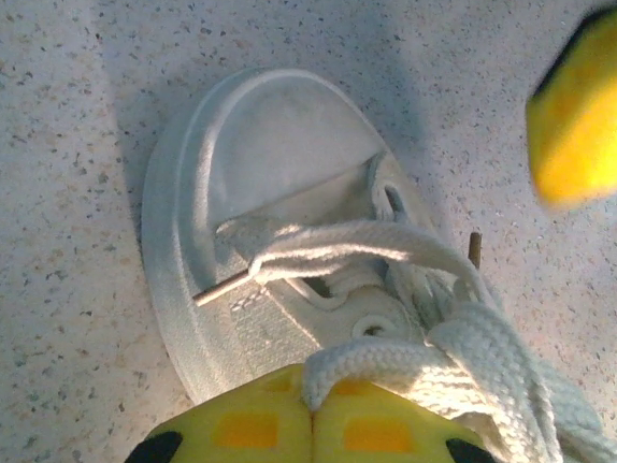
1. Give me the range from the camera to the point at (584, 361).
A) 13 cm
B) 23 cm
B
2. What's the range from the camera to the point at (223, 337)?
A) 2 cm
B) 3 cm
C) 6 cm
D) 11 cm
D
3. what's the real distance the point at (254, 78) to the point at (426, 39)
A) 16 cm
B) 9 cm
A
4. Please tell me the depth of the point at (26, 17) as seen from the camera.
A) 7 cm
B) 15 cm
B
